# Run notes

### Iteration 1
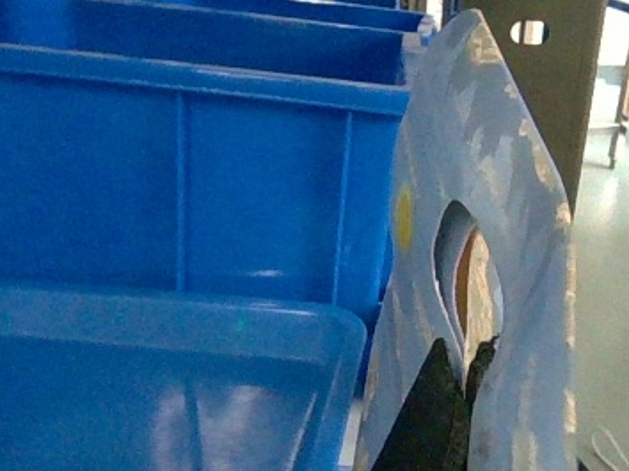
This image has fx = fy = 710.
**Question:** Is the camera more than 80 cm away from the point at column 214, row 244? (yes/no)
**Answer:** no

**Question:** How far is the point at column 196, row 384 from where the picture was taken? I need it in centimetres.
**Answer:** 42.2 cm from the camera.

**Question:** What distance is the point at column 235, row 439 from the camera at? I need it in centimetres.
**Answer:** Somewhere near 38.2 cm.

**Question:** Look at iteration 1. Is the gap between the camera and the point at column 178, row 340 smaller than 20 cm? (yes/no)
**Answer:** no

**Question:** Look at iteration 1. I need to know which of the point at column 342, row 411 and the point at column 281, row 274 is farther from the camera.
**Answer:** Probably the point at column 281, row 274.


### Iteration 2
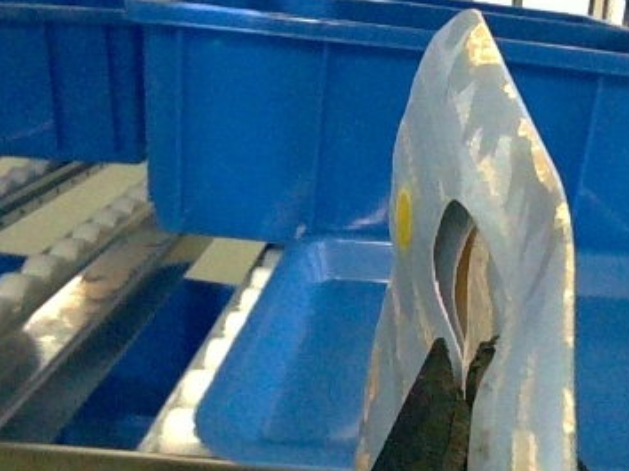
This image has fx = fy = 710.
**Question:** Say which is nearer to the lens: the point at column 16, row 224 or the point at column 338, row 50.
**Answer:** The nearer one is the point at column 338, row 50.

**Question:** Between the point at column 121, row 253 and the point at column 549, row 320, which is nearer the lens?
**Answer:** It's the point at column 549, row 320.

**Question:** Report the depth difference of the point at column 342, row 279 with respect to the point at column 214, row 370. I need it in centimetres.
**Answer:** It's 11.3 cm farther away.


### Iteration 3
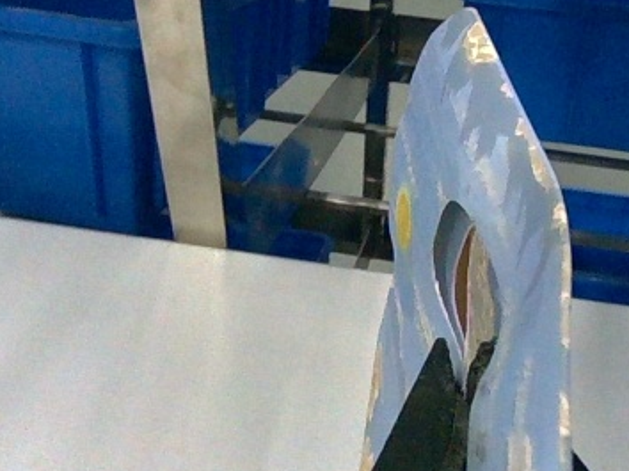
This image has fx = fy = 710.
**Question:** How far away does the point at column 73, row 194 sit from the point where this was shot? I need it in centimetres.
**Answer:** It's roughly 57.3 cm from the lens.

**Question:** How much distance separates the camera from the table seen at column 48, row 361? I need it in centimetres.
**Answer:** Roughly 41.6 cm from the viewpoint.

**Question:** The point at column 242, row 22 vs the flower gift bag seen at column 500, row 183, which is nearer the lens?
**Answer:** Looks like the flower gift bag seen at column 500, row 183.

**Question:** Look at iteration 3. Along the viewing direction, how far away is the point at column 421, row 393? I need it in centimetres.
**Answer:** Around 8.2 cm.


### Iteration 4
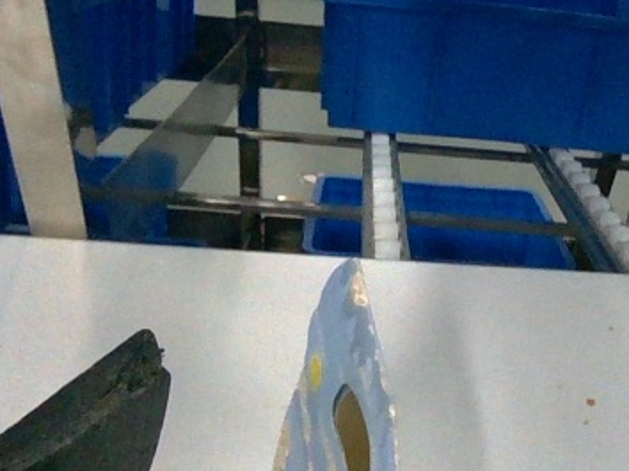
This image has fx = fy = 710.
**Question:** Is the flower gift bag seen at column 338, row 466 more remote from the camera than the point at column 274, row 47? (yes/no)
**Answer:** no

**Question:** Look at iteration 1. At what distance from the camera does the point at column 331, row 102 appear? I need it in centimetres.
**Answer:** Maybe 40.4 cm.

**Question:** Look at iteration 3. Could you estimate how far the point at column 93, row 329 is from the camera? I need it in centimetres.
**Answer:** Around 43.3 cm.

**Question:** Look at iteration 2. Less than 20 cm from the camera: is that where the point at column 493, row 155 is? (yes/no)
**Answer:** yes

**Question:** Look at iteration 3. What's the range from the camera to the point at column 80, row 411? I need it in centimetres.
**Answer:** Close to 39.0 cm.

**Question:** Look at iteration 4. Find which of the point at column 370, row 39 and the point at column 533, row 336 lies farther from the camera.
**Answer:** Looks like the point at column 370, row 39.

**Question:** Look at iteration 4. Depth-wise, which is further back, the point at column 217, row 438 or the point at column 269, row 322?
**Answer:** The point at column 269, row 322 is farther.

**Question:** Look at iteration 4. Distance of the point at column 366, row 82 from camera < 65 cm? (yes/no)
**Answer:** no

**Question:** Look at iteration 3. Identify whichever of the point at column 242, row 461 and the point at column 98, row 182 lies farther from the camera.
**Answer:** The point at column 98, row 182.

